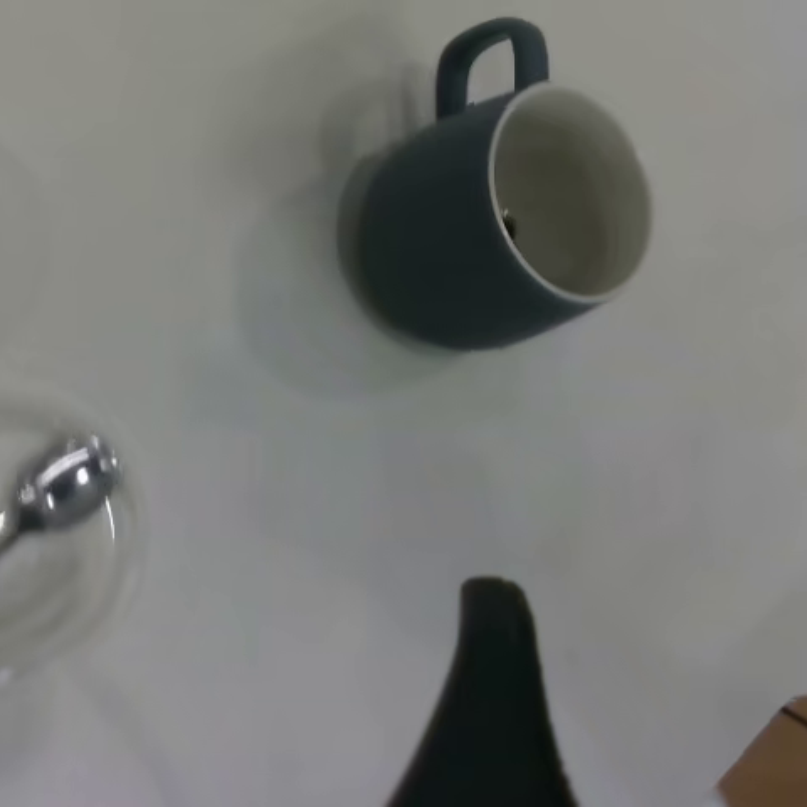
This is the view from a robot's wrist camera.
Q: Which one is farther, camera-wise: the cup at (543, 239) or the spoon at (73, 478)?
A: the cup
Q: Is the breadth of the cup at (543, 239) smaller than 300 millimeters? Write 1 for yes and 0 for no.
A: 1
